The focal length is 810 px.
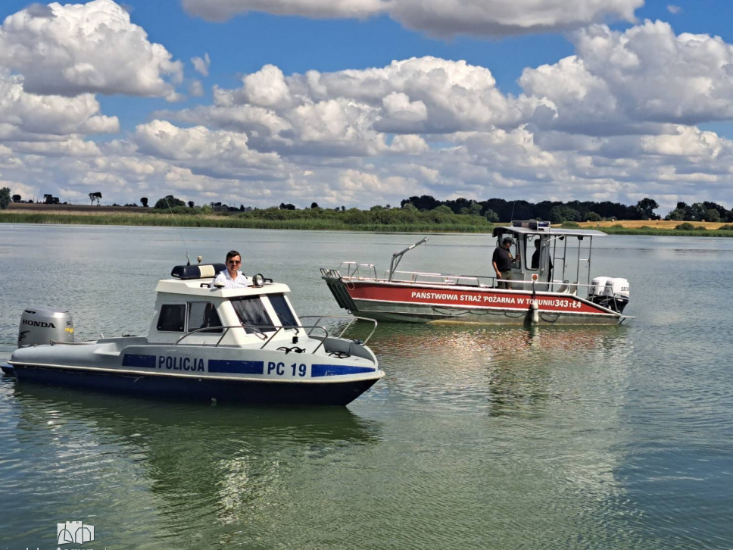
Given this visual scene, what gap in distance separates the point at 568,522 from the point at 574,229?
61.1 feet

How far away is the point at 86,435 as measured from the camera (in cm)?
1247

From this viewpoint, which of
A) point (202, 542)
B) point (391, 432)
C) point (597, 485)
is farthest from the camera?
point (391, 432)

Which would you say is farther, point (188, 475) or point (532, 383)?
point (532, 383)

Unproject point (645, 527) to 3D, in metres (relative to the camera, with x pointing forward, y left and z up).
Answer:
(9.21, -3.19, -2.89)

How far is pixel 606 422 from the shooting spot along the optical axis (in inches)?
543

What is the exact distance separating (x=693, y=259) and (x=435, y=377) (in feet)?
211

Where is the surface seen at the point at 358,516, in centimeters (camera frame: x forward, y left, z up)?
(939, 9, -280)

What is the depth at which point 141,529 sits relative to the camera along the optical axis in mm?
8979

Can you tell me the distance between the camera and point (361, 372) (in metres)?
13.0

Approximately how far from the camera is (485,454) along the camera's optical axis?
11.7 meters

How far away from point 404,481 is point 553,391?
21.7 feet

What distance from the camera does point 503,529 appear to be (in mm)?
9066

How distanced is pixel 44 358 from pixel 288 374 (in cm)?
507

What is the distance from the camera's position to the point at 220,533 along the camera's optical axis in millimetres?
8885

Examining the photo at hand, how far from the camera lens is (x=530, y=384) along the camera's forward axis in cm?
1695

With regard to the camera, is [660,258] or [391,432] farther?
[660,258]

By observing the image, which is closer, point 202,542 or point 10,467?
point 202,542

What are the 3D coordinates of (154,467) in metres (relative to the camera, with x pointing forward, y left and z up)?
(11.08, 2.89, -2.62)

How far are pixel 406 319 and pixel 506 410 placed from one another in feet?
35.9

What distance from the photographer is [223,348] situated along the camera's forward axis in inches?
523

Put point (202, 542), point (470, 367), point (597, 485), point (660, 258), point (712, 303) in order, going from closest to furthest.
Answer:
point (202, 542), point (597, 485), point (470, 367), point (712, 303), point (660, 258)

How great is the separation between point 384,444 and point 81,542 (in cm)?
486
